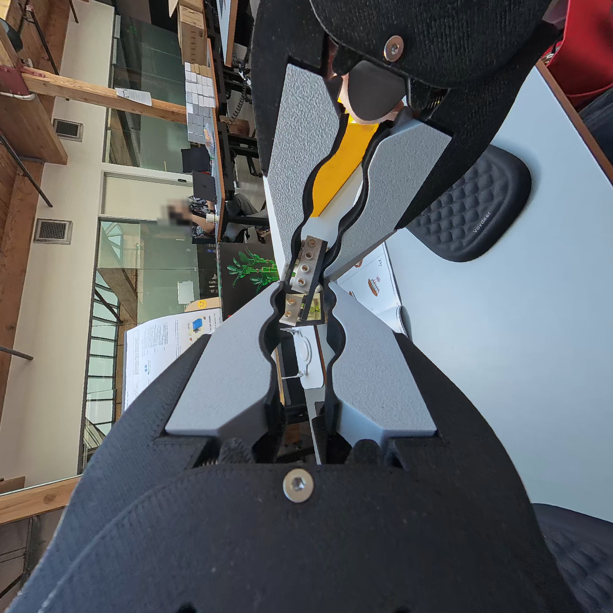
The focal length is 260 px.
Q: Is the grey table located at (497, 331) nearer to the point the photo was taken from than the small lego assembly located at (306, 262)? (Y/N)
A: N.
Q: Distance, the grey table located at (497, 331) to the small lego assembly located at (306, 262)? Roughly is fine.
A: It comes to 0.28 m.
Q: What is the depth value of point (49, 31)? Roughly is fine.
A: Estimated at 4.74 m.
Q: From this vantage point, how far off is point (543, 424)? Roughly is fine.
A: I'd say 0.26 m.
Q: How far is point (13, 592) from me, looking through this camera? Roughly is fine.
A: It's roughly 2.86 m from the lens.
Q: As seen in the photo, which lies farther from the camera: point (494, 402) or point (37, 449)?
A: It's point (37, 449).
